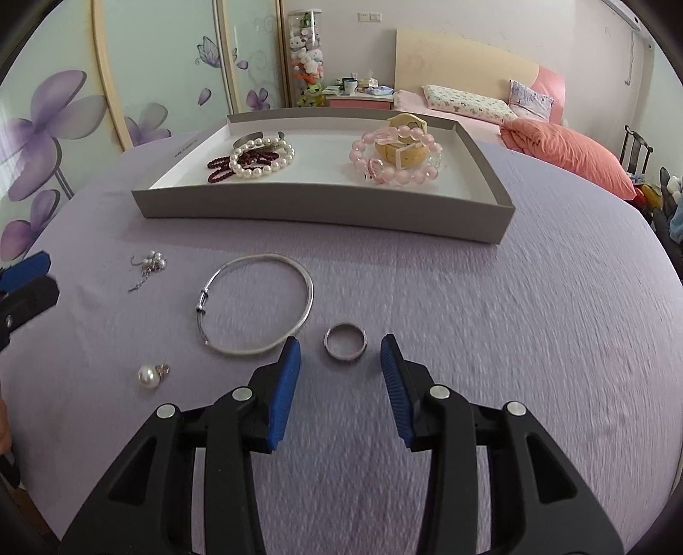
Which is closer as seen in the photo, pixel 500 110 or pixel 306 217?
pixel 306 217

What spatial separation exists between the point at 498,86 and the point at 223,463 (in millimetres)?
2374

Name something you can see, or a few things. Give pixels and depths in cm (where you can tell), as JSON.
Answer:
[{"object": "single pearl", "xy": [147, 375], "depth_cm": 10.6}, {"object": "silver band", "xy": [346, 342]}, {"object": "thin silver hoop", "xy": [255, 304]}]

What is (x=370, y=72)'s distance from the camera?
1573 mm

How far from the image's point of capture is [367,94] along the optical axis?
1533 mm

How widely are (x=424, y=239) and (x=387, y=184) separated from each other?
7.1 cm

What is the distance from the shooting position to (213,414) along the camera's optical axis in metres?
0.064

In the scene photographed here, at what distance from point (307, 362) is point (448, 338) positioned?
7.5cm

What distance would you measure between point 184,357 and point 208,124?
4.552 feet

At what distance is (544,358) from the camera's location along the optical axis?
4.58 inches

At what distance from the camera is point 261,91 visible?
142.1 cm

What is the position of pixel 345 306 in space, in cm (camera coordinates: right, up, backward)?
(0.2, -1.6, -14.5)

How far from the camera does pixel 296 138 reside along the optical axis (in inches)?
11.70

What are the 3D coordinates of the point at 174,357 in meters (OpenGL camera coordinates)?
(-0.094, -0.046, -0.123)

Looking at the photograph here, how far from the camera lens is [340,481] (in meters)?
0.088

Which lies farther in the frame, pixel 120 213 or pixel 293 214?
pixel 120 213

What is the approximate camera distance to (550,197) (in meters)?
0.230

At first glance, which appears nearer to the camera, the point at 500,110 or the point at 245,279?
the point at 245,279
